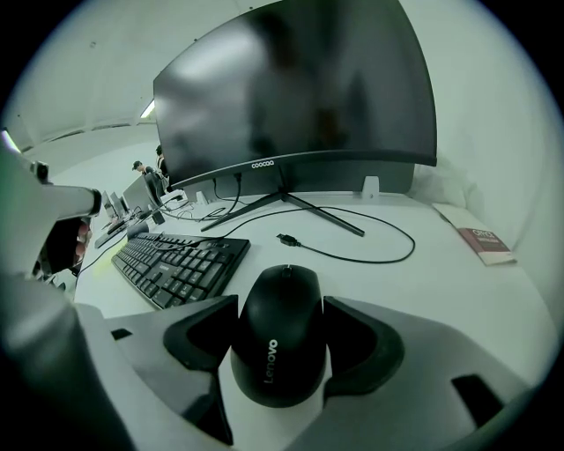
How far does point (235, 131) lie from the point of view of this shot? (Unit: meters)
Answer:
0.207
how far is it the black Lenovo mouse at (280, 339) to the plug at (286, 239)
(Unit: meters)
Answer:
0.140
depth of the black Lenovo mouse at (280, 339)
(Unit: meters)
Answer:
0.070
Estimate the camera's range to the plug at (286, 239). (Unit: meters)
Answer:
0.199
Which of point (221, 291) and point (307, 325) is at the front, depth-wise?
Answer:
point (307, 325)
Quick one: depth of point (276, 324)? (Unit: meters)
Answer:
0.078
